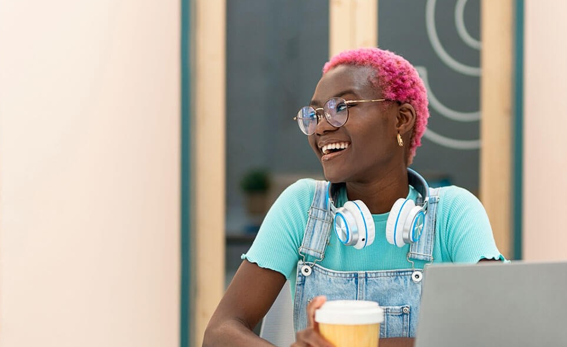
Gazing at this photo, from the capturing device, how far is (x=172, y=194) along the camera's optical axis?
10.2ft

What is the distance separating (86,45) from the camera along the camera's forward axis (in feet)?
9.86

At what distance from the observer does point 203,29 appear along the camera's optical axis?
3.18m

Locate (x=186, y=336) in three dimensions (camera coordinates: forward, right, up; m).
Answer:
(3.11, -0.41, -0.68)

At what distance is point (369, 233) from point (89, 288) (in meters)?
1.78

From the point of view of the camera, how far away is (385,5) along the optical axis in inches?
124

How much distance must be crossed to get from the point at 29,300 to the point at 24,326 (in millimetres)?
103

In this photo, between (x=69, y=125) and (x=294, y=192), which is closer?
(x=294, y=192)

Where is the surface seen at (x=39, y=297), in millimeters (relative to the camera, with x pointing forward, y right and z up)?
(2949, -967, -493)

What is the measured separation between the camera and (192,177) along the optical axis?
125 inches

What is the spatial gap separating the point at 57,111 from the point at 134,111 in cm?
30

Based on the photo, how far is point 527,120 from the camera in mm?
3138

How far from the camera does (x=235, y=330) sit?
55.6 inches

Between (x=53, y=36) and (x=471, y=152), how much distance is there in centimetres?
180

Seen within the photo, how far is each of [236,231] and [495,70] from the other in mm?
1321

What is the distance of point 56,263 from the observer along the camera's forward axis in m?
2.97

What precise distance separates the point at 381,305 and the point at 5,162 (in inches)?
74.8

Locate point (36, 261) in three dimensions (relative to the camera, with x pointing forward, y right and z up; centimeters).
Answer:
(295, -98, -35)

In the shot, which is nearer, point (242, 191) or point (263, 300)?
point (263, 300)

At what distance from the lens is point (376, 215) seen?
1.68 metres

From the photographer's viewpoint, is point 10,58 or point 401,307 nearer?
point 401,307
